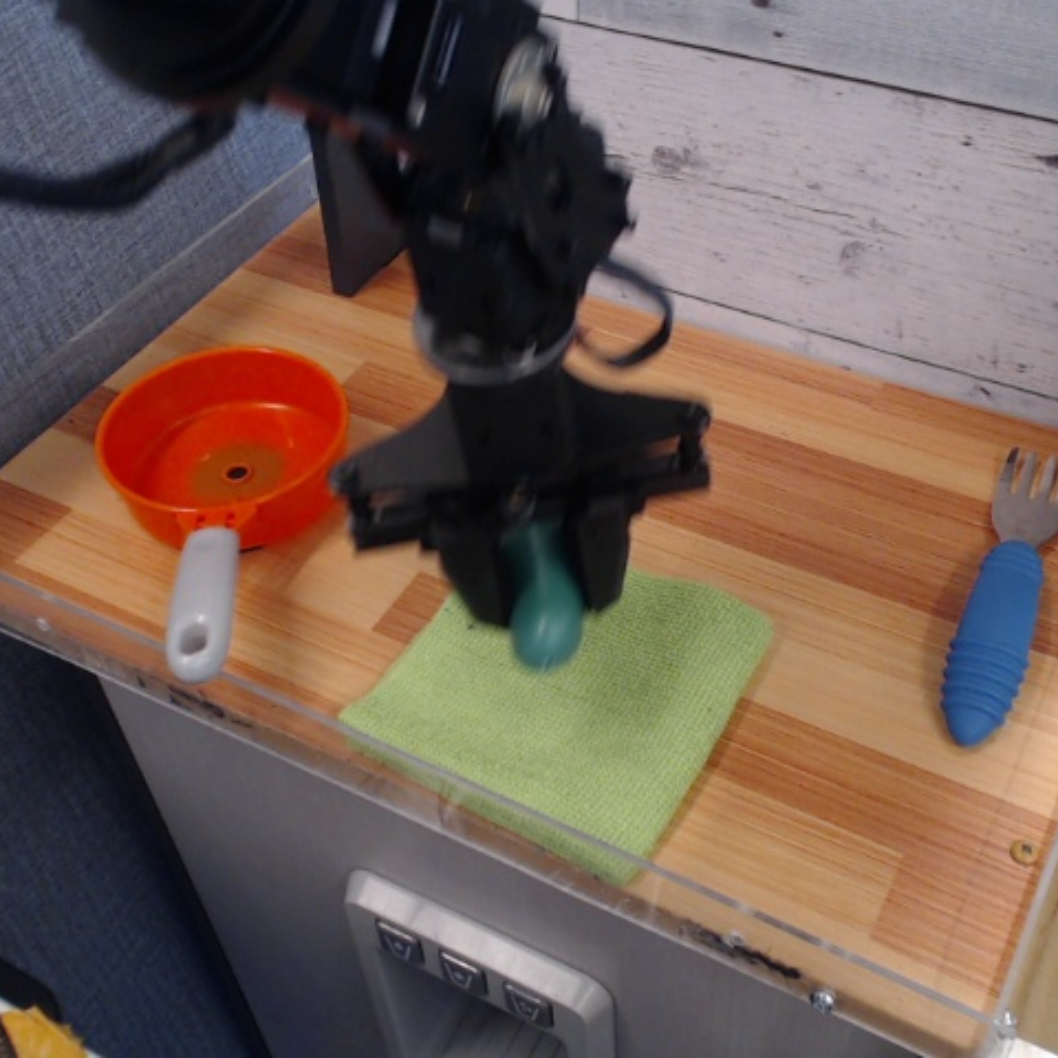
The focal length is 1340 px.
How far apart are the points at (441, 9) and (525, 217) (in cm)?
5.5
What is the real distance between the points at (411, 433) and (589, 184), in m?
0.10
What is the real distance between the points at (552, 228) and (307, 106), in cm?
6.6
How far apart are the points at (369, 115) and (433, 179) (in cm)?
7.5
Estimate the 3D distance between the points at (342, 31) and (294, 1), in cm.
2.8
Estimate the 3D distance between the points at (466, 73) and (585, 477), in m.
0.15
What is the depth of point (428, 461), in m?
0.35
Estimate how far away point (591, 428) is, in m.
0.36
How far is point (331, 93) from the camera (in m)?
0.22
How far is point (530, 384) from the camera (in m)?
0.33
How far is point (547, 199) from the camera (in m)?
0.28
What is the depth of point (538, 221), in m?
0.28
